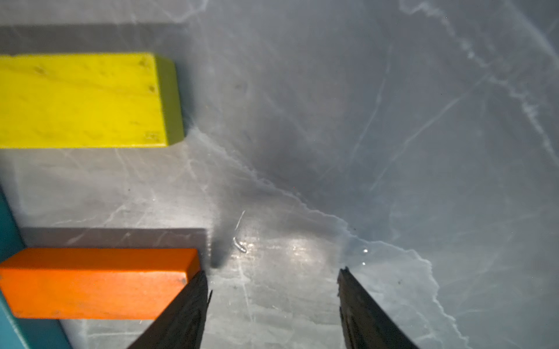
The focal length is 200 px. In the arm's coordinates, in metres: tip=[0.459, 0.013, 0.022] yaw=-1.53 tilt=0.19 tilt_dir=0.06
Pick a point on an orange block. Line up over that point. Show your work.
Orange block: pixel (123, 284)
Going straight down, the gripper lands at: (275, 267)
Offset right in the image ≈ -0.070 m
Offset up in the image ≈ 0.002 m
Image right, in the arm's axes = (cos(yaw), sin(yaw)) = (cos(-1.53), sin(-1.53)) = (0.041, -0.999)
Image up, in the arm's axes = (-sin(yaw), cos(yaw)) = (0.999, 0.041)
Move = offset right · image right + offset up · image up = -0.070 · (0.041, -0.999) + 0.002 · (0.999, 0.041) = (-0.001, 0.070) m
New position = tip + move = (0.459, 0.013) + (-0.001, 0.070) = (0.458, 0.083) m
Length of the move = √((-0.001)² + 0.070²) = 0.070 m
Lined up before the move (within 0.02 m)? 0.070 ≥ 0.02, so no
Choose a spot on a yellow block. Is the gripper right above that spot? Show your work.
Yellow block: pixel (90, 99)
Going straight down, the gripper lands at: (275, 267)
Offset right in the image ≈ -0.064 m
Offset up in the image ≈ 0.078 m
Image right, in the arm's axes = (cos(yaw), sin(yaw)) = (cos(-1.53), sin(-1.53)) = (0.041, -0.999)
Image up, in the arm's axes = (-sin(yaw), cos(yaw)) = (0.999, 0.041)
Move = offset right · image right + offset up · image up = -0.064 · (0.041, -0.999) + 0.078 · (0.999, 0.041) = (0.075, 0.067) m
New position = tip + move = (0.459, 0.013) + (0.075, 0.067) = (0.534, 0.080) m
Length of the move = √(0.075² + 0.067²) = 0.101 m
Lined up (within 0.02 m)? 0.101 ≥ 0.02, so no
